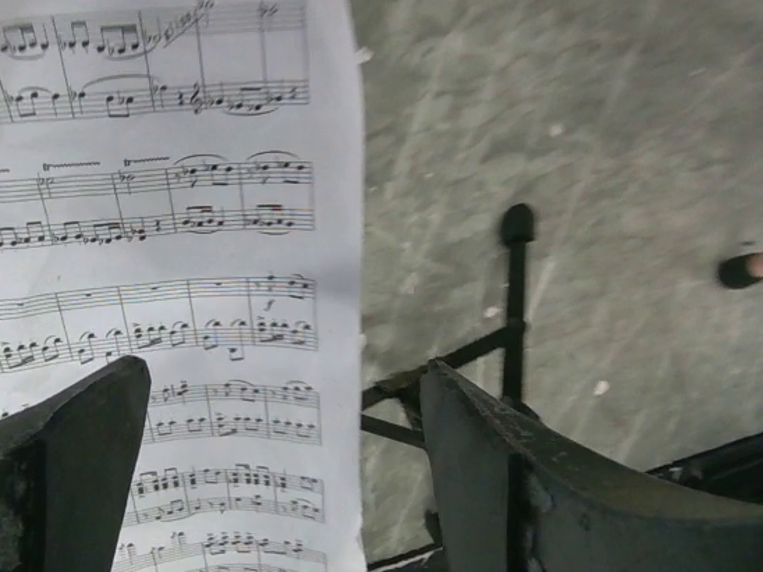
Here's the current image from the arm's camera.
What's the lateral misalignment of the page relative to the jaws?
left by 8.1 cm
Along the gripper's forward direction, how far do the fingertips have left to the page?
roughly 7.9 cm
